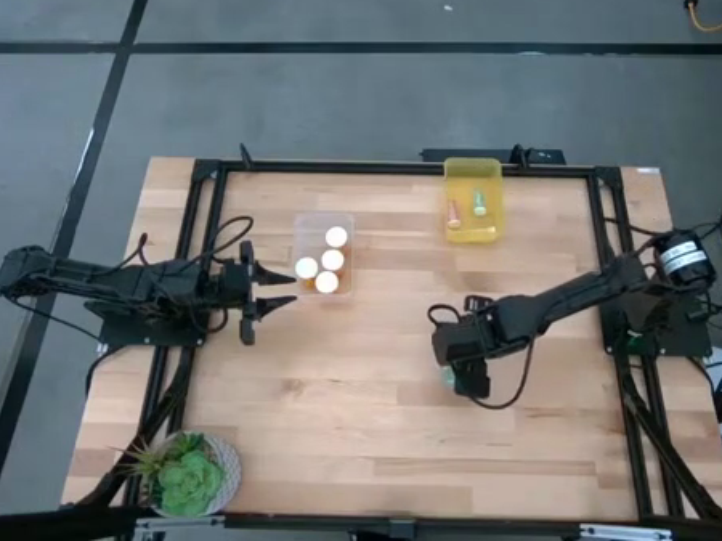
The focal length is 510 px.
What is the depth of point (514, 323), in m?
0.757
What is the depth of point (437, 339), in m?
0.828
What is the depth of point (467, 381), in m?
0.900
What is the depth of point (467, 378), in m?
0.902
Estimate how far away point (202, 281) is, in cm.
87.8
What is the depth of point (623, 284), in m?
0.673
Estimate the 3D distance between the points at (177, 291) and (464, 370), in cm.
50.7
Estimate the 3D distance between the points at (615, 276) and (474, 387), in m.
0.337
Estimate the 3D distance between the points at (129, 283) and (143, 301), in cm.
4.2
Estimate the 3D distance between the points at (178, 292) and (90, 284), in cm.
18.5
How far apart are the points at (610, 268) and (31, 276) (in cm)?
90.3
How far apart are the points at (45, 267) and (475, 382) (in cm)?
75.4
